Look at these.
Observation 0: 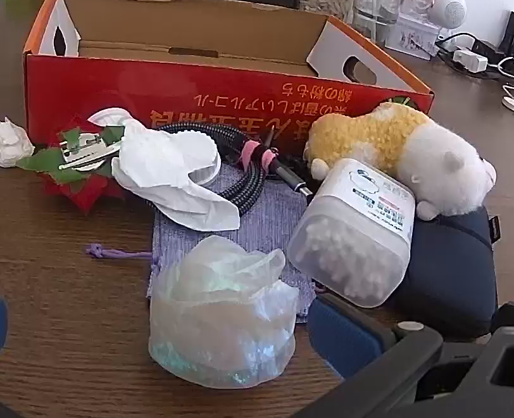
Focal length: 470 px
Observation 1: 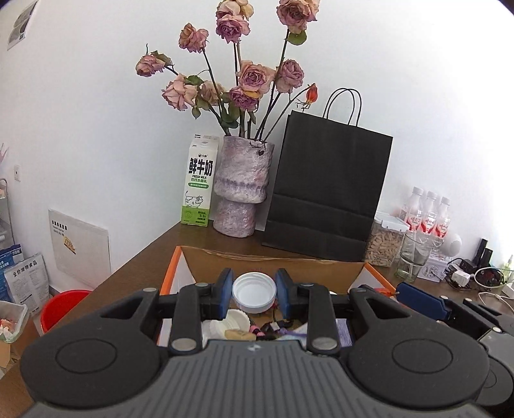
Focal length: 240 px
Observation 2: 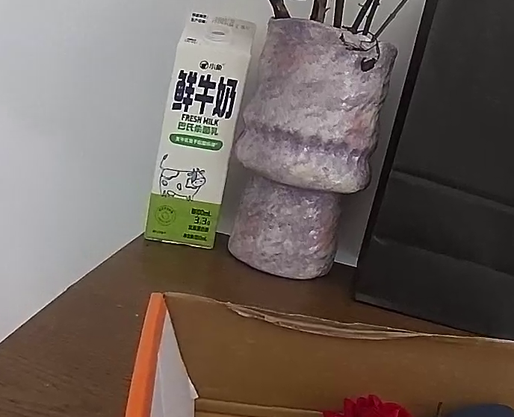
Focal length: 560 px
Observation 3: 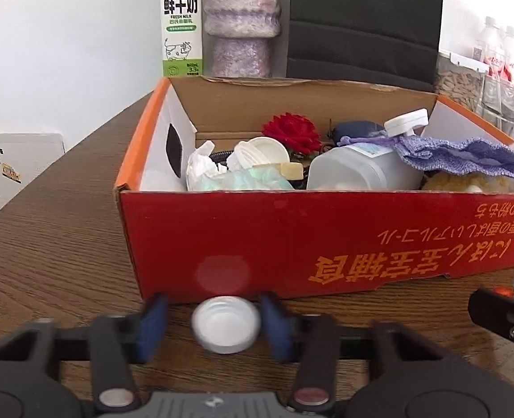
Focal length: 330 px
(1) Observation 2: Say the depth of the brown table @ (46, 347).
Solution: 0.341m.
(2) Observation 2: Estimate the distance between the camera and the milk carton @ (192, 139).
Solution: 0.541m.
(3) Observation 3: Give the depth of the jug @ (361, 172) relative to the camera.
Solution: 0.167m.
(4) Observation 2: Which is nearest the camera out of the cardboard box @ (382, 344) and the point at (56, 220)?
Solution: The cardboard box @ (382, 344).
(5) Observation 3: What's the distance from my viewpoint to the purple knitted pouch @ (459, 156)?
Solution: 0.165m.
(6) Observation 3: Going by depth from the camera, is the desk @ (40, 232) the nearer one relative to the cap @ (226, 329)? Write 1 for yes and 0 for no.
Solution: 0
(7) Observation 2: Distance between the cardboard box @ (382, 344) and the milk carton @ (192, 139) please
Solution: 0.308m.
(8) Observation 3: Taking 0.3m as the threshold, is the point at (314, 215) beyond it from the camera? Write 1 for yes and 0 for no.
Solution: 0
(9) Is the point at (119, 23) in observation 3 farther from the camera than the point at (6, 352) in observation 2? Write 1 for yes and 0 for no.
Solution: 1
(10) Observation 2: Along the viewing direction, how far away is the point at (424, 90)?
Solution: 0.476m.
